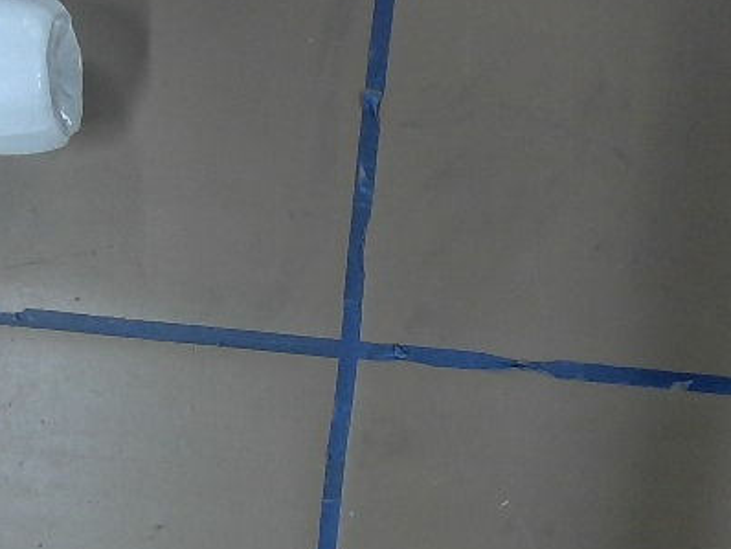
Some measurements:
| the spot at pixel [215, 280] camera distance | 448 mm |
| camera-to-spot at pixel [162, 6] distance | 438 mm |
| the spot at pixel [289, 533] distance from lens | 459 mm |
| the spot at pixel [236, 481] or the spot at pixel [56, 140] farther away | the spot at pixel [236, 481] |
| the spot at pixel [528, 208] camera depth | 452 mm |
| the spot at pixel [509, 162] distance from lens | 450 mm |
